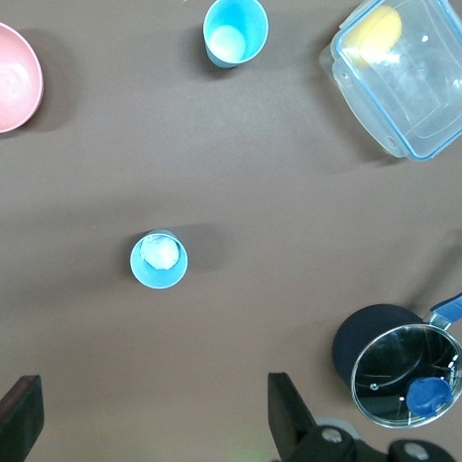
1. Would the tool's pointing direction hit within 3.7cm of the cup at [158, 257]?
Yes
